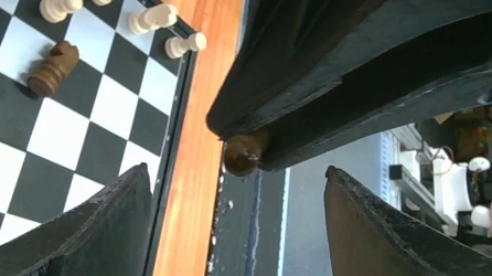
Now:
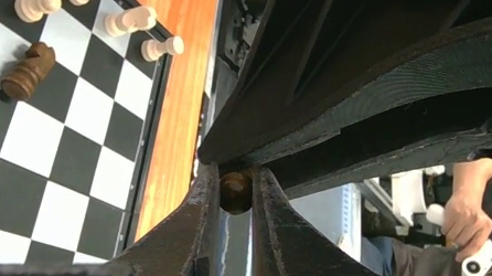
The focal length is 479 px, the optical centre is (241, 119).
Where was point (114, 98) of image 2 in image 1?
[138, 95]
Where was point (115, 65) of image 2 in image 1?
[139, 62]
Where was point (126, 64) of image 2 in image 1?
[150, 61]
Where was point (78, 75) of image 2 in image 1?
[103, 72]
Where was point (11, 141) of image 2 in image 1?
[38, 136]
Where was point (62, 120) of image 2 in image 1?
[87, 116]
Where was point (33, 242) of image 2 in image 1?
hidden
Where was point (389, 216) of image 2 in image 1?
[433, 215]
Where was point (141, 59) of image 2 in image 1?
[165, 56]
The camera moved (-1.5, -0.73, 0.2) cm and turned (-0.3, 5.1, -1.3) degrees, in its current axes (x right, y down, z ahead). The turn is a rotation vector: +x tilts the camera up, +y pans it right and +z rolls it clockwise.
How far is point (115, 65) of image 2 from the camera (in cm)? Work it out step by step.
In image 1: (139, 62)
Lens distortion: small
With the camera's turn undone = (139, 62) rotated by (0.3, -5.1, 1.3) degrees = (95, 55)
Parallax in x = 95 - 115 = -20 px
Pixels from centre = 95 - 241 = -146 px
Depth = (focal length · move right - pixels from centre · move ahead) / parallax = (479 · (-1.5) - (-146) · 0.2) / (-20) = (-718.5 - (-29.2)) / (-20) = -689.3 / (-20) = 34.5 cm
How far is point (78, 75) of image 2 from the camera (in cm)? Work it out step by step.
In image 1: (103, 72)
Lens distortion: small
With the camera's turn undone = (103, 72) rotated by (0.3, -5.1, 1.3) degrees = (57, 64)
Parallax in x = 57 - 78 = -21 px
Pixels from centre = 57 - 241 = -184 px
Depth = (focal length · move right - pixels from centre · move ahead) / parallax = (479 · (-1.5) - (-184) · 0.2) / (-21) = (-718.5 - (-36.8)) / (-21) = -681.7 / (-21) = 32.5 cm
